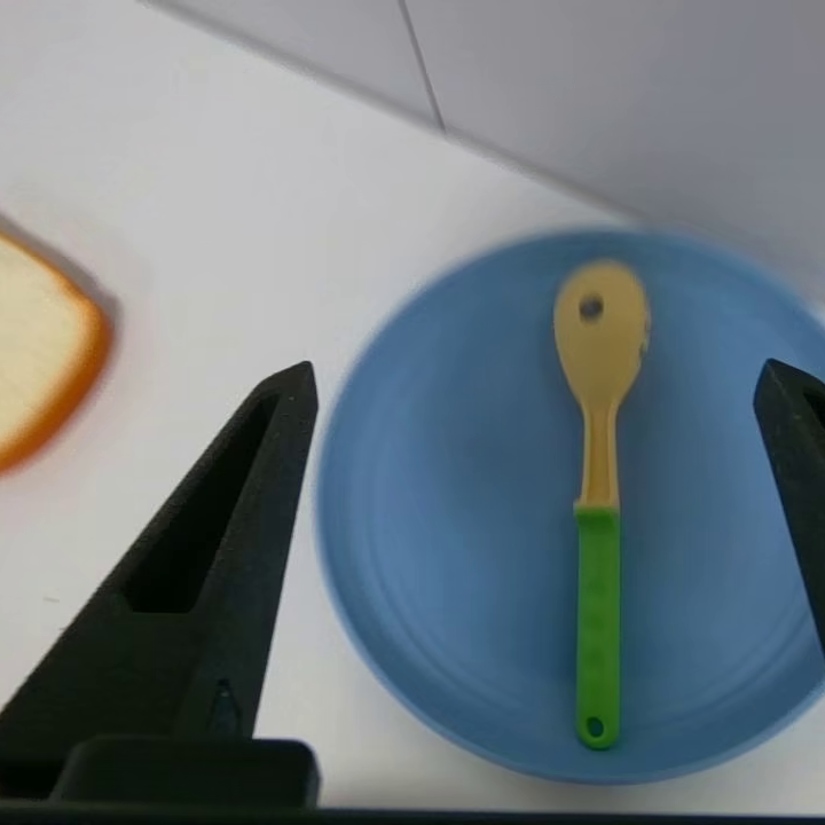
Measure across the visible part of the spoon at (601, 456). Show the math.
True size ~ 18.7 cm
Opposite edges: (601, 260), (601, 748)
Size in the image = 748 - 260 = 488 px
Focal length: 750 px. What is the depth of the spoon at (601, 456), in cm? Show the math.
Depth = focal length * true size / size in the image = 750 * 18.7 / 488 = 28.7 cm
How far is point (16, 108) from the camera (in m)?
0.448
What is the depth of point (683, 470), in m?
0.290
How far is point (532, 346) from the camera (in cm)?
31.7
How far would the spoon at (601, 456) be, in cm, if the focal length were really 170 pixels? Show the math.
Depth = focal length * true size / size in the image = 170 * 18.7 / 488 = 6.5 cm
